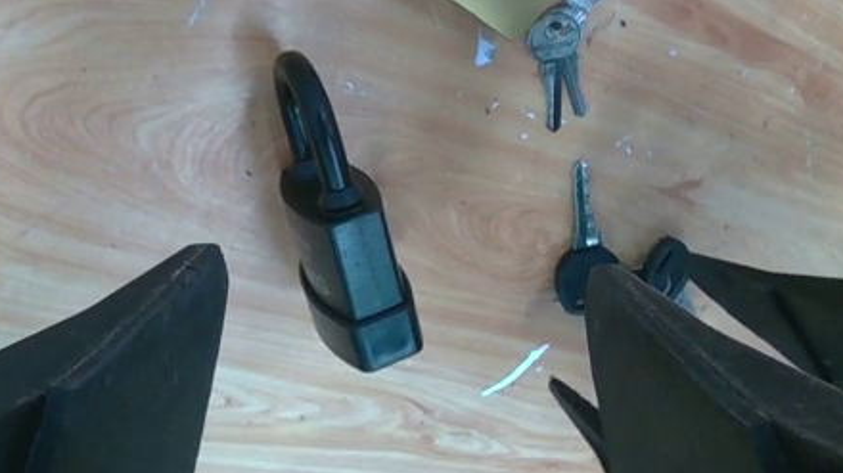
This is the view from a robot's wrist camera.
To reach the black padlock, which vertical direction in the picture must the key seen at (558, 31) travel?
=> down
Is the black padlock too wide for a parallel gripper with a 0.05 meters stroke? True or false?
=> false
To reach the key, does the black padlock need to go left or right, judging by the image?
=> right
